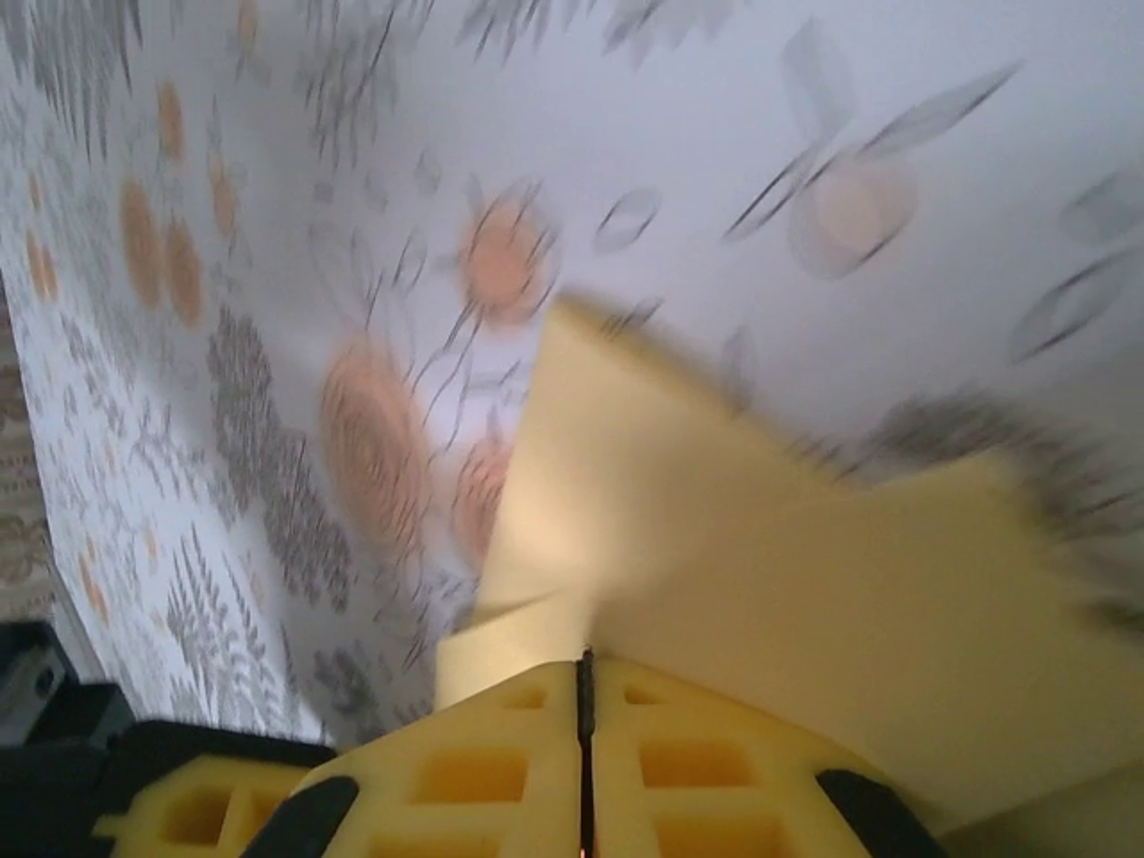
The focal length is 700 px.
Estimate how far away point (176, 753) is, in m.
0.13
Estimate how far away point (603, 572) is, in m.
0.09
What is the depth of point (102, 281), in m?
0.27
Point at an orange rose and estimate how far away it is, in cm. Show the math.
Position in the image: (370, 420)
Endpoints: (350, 345), (404, 558)
Apparent size = √((404 − 350)² + (558 − 345)²) = 220 px
Real size ≈ 4.1 cm
Distance from the camera = focal length × real size ÷ apparent size = 700 × 4.1 ÷ 220 = 13.0 cm
